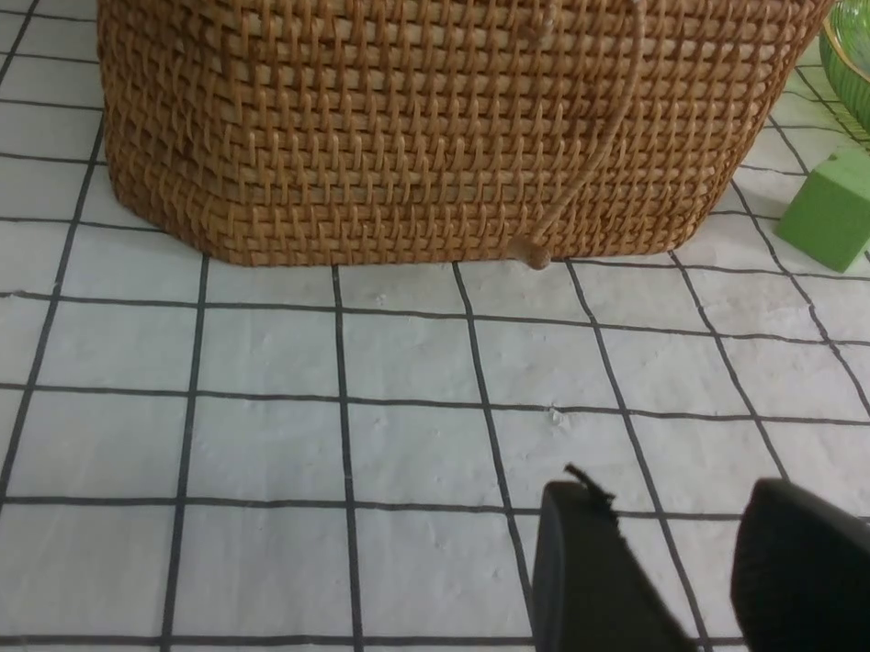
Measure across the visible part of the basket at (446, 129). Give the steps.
True span: about 23.8 cm
Opposite edges: (104, 129), (760, 129)
Span in pixels = 760 - 104 = 656 px
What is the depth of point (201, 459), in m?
0.24
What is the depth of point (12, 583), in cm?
20.7
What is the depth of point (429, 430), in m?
0.26
